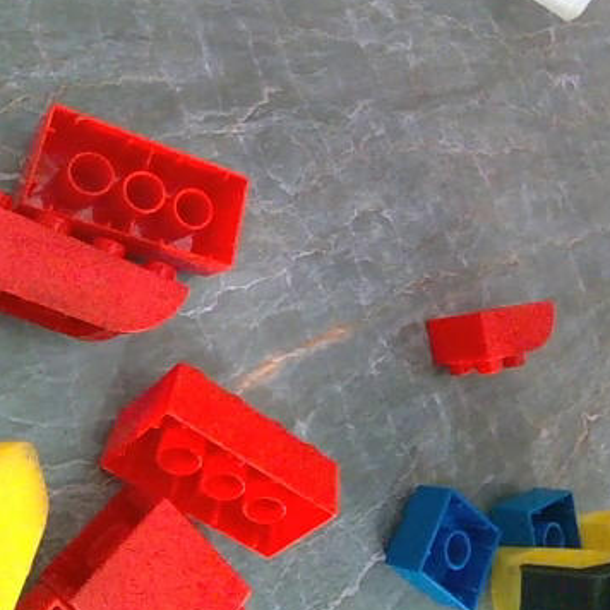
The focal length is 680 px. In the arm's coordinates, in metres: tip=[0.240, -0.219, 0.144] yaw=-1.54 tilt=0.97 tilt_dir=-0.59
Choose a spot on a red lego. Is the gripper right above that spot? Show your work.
Red lego: at (187, 444)
Spot straight below the gripper: (71, 449)
Offset right in the picture ≈ 0.022 m
Offset up in the picture ≈ 0.001 m
Picture right, in the arm's axes = (cos(yaw), sin(yaw)) = (cos(-1.54), sin(-1.54)) = (0.031, -1.000)
Picture up, in the arm's axes = (-sin(yaw), cos(yaw)) = (1.000, 0.031)
Move = offset right × picture right + offset up × picture up = 0.022 × (0.031, -1.000) + 0.001 × (1.000, 0.031) = (0.002, -0.022) m
Target = tip + move = (0.240, -0.219) + (0.002, -0.022) = (0.242, -0.241) m
Distance to move = √(0.002² + (-0.022)²) = 0.022 m
Lined up (within 0.02 m)? 0.022 ≥ 0.02, so no
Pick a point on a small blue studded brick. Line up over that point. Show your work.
Small blue studded brick: at (442, 547)
Spot straight below the gripper: (71, 449)
Offset right in the picture ≈ 0.126 m
Offset up in the picture ≈ -0.037 m
Picture right, in the arm's axes = (cos(yaw), sin(yaw)) = (cos(-1.54), sin(-1.54)) = (0.031, -1.000)
Picture up, in the arm's axes = (-sin(yaw), cos(yaw)) = (1.000, 0.031)
Move = offset right × picture right + offset up × picture up = 0.126 × (0.031, -1.000) + (-0.037) × (1.000, 0.031) = (-0.033, -0.127) m
Target = tip + move = (0.240, -0.219) + (-0.033, -0.127) = (0.207, -0.346) m
Distance to move = √((-0.033)² + (-0.127)²) = 0.131 m
Lined up before moving (within 0.02 m)? 0.131 ≥ 0.02, so no
